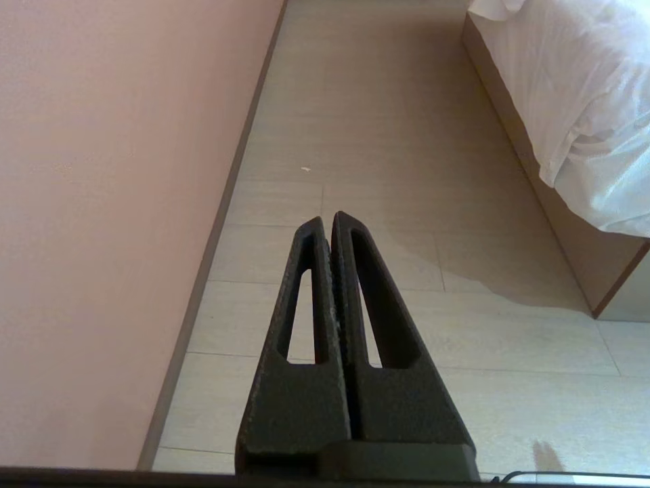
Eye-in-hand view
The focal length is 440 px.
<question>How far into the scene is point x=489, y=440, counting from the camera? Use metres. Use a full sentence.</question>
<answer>Looking through the camera, point x=489, y=440 is about 0.799 m away.</answer>
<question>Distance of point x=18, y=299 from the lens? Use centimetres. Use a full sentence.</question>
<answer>From the viewpoint of this photo, point x=18, y=299 is 41.2 cm away.</answer>
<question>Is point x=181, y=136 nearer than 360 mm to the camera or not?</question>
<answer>No.</answer>
